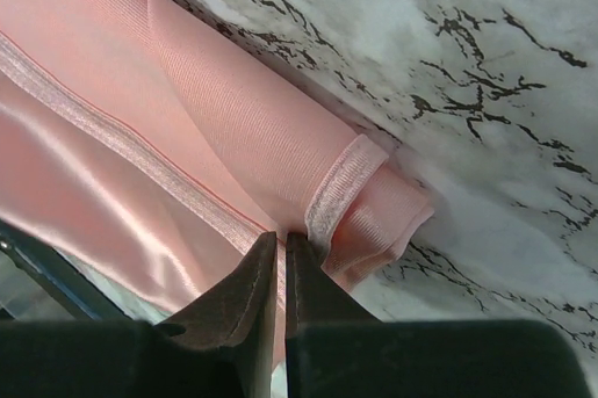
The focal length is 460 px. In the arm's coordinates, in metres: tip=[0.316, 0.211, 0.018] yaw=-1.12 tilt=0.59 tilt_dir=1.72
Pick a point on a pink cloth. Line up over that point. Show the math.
Pink cloth: at (139, 145)
Going straight down, the gripper lands at: (293, 230)
Error right in the picture ≈ -0.061 m
Error up in the picture ≈ 0.015 m
Picture right, in the arm's axes = (cos(yaw), sin(yaw)) = (cos(-1.12), sin(-1.12)) = (0.436, -0.900)
Picture up, in the arm's axes = (-sin(yaw), cos(yaw)) = (0.900, 0.436)
Move = error right * picture right + error up * picture up = -0.061 * (0.436, -0.900) + 0.015 * (0.900, 0.436) = (-0.013, 0.061) m
Goal = tip + move = (0.316, 0.211) + (-0.013, 0.061) = (0.303, 0.272) m
Distance to move = sqrt((-0.013)^2 + 0.061^2) = 0.062 m
Lined up already (within 0.02 m)? 0.062 >= 0.02, so no
